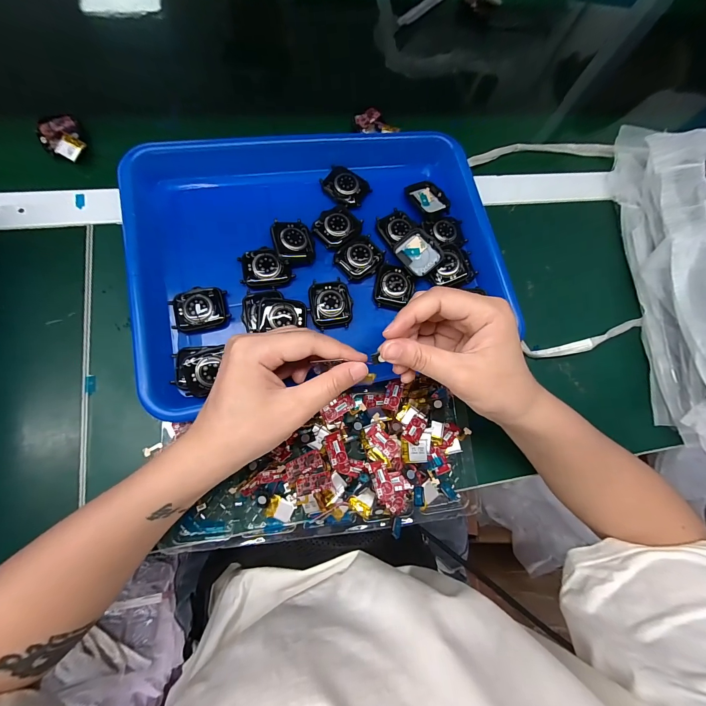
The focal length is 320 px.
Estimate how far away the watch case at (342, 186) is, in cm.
32.3
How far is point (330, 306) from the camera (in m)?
0.286
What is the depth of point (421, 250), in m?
0.299
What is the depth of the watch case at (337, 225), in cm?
31.0
